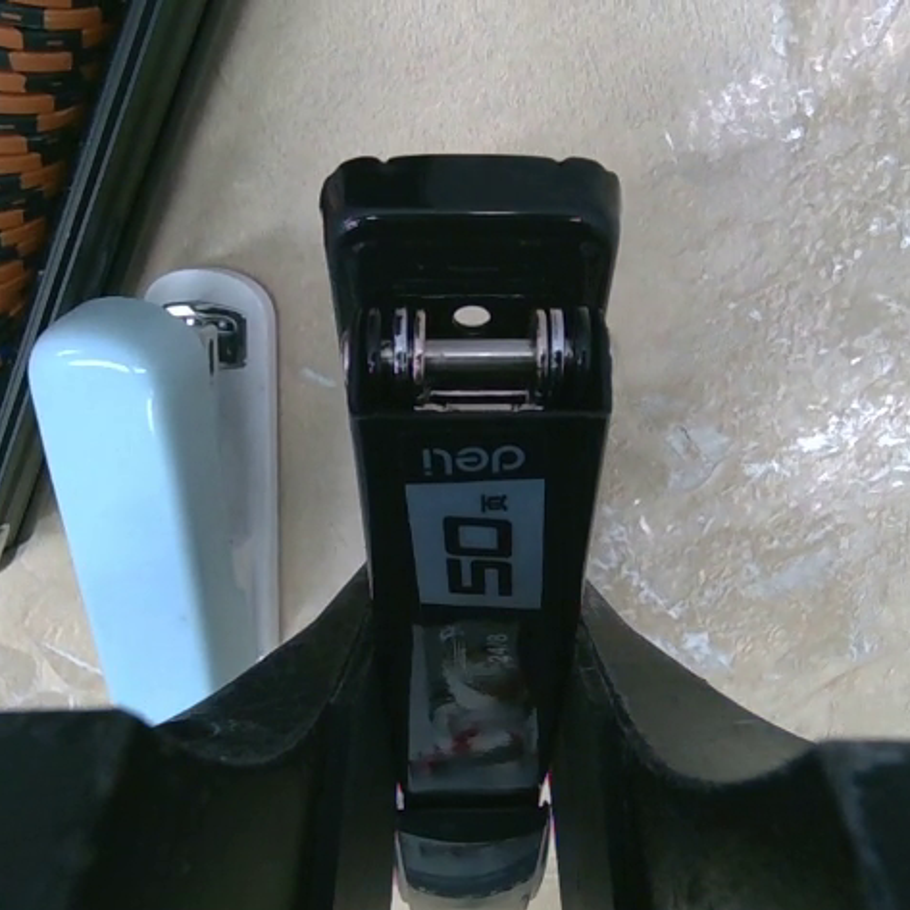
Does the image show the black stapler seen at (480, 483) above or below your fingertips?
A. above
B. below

A.

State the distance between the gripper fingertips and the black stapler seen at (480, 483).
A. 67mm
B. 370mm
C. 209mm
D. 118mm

A.

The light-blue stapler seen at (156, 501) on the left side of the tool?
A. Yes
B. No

A.

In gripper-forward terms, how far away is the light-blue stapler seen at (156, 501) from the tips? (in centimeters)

2.0cm

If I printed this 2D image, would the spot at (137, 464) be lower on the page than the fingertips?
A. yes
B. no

B.

